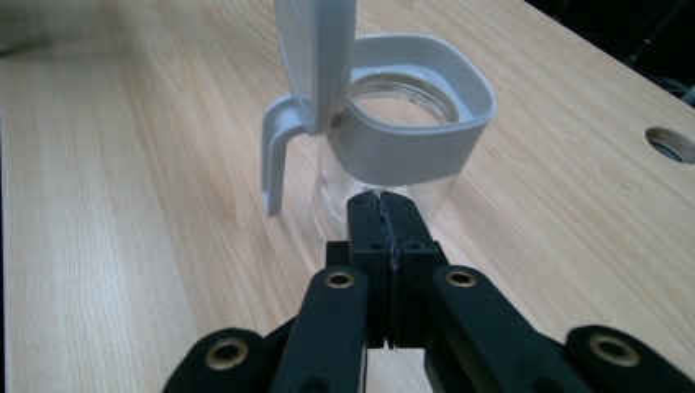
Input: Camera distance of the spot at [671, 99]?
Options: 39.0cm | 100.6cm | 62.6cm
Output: 39.0cm
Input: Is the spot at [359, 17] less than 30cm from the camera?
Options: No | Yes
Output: No
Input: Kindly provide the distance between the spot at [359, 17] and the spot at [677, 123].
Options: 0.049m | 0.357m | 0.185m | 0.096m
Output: 0.357m
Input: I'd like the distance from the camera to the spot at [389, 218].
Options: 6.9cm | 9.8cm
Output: 9.8cm
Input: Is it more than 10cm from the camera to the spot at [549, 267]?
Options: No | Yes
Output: Yes
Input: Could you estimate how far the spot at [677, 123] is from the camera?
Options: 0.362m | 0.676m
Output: 0.362m
